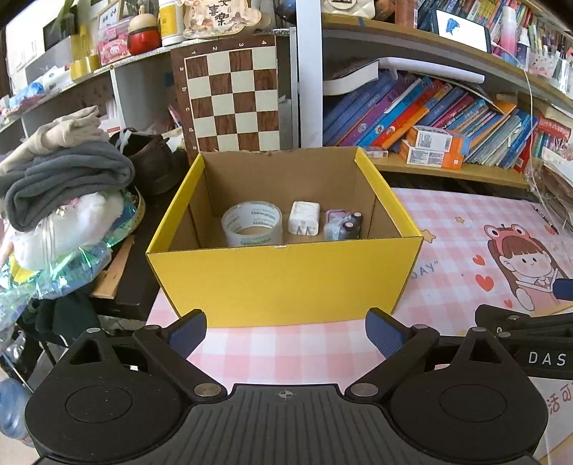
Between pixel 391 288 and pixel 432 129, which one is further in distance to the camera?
pixel 432 129

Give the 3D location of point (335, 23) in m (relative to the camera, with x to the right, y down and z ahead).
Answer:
(0.080, -0.377, 0.324)

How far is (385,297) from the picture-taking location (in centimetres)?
26.1

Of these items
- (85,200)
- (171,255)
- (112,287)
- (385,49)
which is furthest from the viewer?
(385,49)

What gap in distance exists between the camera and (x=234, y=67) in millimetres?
293

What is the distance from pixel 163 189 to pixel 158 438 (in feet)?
1.421

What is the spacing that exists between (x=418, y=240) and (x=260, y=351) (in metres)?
0.188

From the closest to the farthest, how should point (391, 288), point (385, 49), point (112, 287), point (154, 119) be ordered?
point (391, 288) < point (112, 287) < point (385, 49) < point (154, 119)

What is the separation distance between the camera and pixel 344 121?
51.2cm

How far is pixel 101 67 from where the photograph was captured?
1.268 feet

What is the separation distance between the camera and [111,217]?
1.066ft

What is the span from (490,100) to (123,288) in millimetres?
844

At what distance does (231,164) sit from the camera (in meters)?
0.373

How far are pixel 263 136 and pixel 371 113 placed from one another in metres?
0.280

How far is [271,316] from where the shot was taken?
0.268 m

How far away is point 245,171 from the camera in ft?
1.251

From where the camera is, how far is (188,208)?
30.4 centimetres

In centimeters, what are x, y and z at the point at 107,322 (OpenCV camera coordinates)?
(-26.2, 11.0, 31.6)

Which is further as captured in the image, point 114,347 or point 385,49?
point 385,49

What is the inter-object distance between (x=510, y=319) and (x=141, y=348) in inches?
7.29

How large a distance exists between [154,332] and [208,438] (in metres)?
0.060

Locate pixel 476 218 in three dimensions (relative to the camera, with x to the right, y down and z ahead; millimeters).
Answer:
(375, -58, 431)

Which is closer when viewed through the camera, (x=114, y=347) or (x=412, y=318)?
(x=114, y=347)
